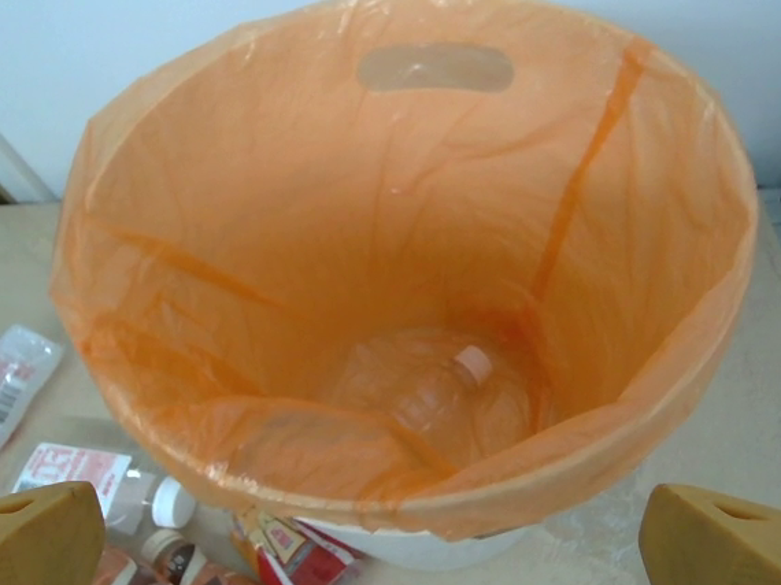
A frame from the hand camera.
Which side should I shove the bin at (550, 476) from, right or left, so it slides out of the frame across the closer side edge?

left

To retreat from the bin at (550, 476), should a gripper at the image's centre head right or left in the picture?

left

